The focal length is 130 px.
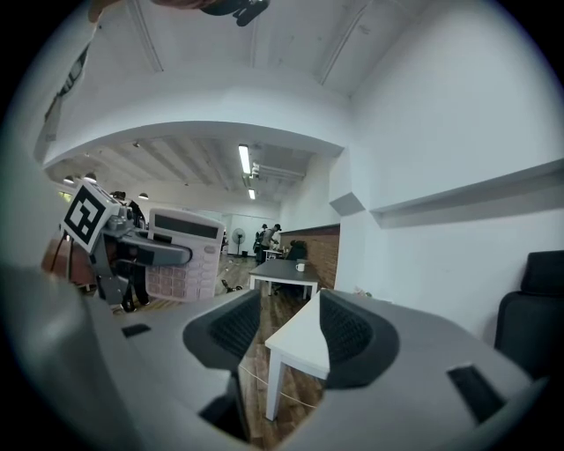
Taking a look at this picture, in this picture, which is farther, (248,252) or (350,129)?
(248,252)

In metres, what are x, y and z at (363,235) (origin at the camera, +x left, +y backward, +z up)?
(-0.643, -1.059, -0.118)

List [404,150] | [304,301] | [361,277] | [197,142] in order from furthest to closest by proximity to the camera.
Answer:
[197,142], [304,301], [361,277], [404,150]

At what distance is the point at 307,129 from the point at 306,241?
7.822ft

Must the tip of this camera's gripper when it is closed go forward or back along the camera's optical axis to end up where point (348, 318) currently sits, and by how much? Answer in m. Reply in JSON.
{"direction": "back", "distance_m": 0.032}

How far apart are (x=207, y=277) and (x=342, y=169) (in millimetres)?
1401

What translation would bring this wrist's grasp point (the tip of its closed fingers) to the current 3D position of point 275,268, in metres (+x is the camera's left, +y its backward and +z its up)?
(0.193, -1.695, -0.601)

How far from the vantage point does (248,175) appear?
3.662 meters

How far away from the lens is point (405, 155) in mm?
693

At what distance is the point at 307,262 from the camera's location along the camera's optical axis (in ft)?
7.368

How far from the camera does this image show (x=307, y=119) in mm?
1168

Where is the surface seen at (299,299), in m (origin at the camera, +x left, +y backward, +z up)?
(-0.189, -2.373, -1.534)

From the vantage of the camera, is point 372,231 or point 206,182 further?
point 206,182

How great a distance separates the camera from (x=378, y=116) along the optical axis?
909 millimetres

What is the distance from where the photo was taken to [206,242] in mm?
186

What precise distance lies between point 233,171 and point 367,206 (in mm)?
4847

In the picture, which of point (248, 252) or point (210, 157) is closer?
point (210, 157)

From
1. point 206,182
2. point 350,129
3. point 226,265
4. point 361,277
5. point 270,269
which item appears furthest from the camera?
point 206,182

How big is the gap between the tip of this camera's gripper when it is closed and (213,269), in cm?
15.3

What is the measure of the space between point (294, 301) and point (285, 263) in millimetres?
814

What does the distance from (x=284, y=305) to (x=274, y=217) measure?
3.867 m

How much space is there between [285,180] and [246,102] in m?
3.412

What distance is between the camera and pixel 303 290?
2716 mm

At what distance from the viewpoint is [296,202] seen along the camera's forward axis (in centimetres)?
387.3

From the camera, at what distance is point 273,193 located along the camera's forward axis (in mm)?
5471

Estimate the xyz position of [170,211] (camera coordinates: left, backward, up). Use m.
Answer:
(0.165, -0.146, 0.014)

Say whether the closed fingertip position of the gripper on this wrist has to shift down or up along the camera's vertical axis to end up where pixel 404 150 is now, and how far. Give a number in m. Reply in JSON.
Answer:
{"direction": "up", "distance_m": 0.570}
